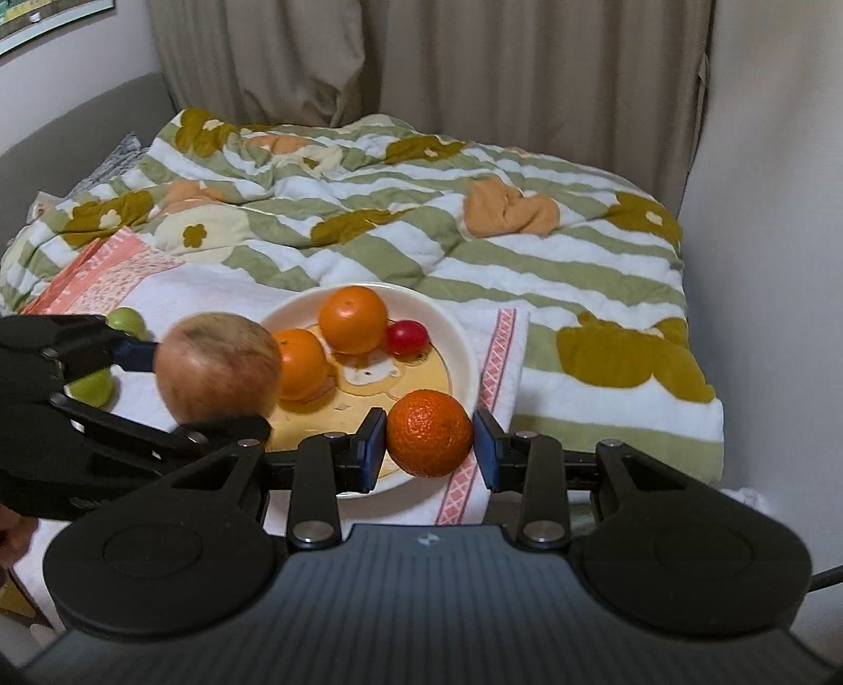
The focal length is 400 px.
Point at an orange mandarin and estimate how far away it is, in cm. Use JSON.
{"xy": [430, 440], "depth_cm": 12.8}
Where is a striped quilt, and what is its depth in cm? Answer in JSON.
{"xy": [422, 211], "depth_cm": 77.7}
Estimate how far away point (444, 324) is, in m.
0.328
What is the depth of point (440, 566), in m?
0.050
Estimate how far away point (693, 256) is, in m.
0.924
